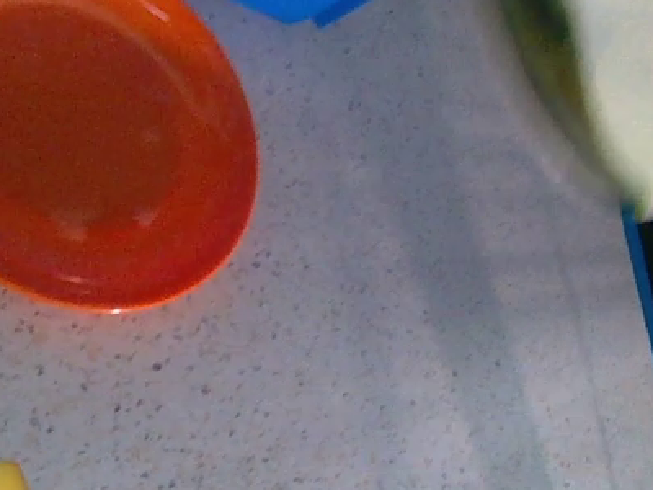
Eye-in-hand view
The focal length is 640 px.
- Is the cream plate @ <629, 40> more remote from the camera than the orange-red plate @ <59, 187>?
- Nope.
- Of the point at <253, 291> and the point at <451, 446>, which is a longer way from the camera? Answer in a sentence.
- Between the point at <451, 446> and the point at <253, 291>, the one that lies farther from the camera is the point at <451, 446>.
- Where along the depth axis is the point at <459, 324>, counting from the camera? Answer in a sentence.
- In this image, the depth of the point at <459, 324> is roughly 40.7 cm.
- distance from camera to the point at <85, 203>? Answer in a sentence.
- Along the camera's viewing axis, the point at <85, 203> is 24.6 cm out.
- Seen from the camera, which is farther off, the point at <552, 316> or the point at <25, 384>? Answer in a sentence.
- From the camera's viewpoint, the farther of the point at <552, 316> and the point at <25, 384> is the point at <552, 316>.
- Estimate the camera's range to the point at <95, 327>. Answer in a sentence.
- The point at <95, 327> lies at roughly 24.1 cm from the camera.
